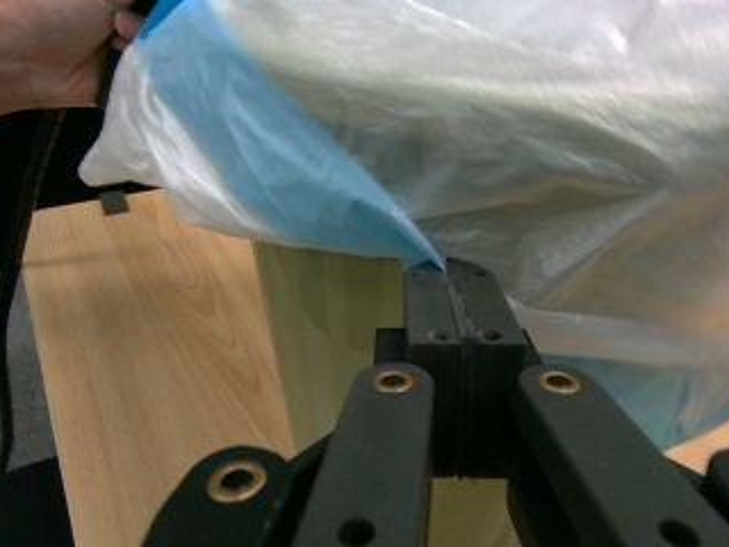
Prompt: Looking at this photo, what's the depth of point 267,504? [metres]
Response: Somewhere near 0.053 m.

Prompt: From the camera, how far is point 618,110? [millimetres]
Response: Depth: 88 mm.

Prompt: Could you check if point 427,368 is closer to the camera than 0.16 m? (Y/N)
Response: Y

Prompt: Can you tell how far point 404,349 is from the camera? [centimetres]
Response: It's about 8.6 cm away.

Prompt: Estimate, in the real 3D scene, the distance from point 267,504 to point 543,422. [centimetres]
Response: It's about 3.4 cm.

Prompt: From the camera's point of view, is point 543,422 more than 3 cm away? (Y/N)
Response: Y

